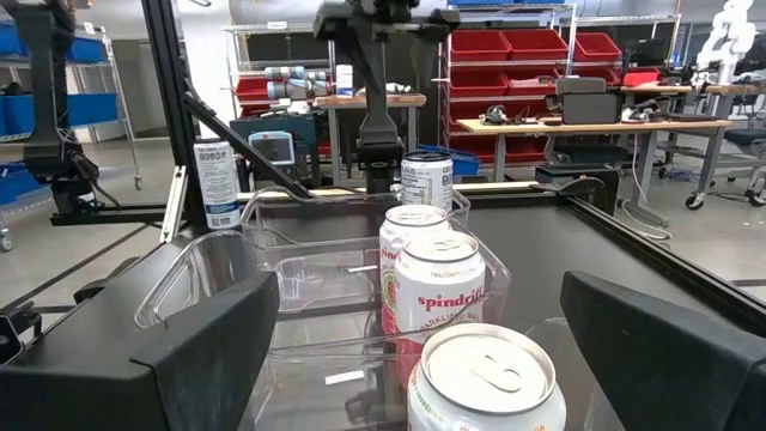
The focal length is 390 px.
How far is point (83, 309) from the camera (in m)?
0.442
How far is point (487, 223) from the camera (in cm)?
68.5
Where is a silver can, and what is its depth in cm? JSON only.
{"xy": [426, 167], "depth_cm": 41.7}
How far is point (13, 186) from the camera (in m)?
2.551
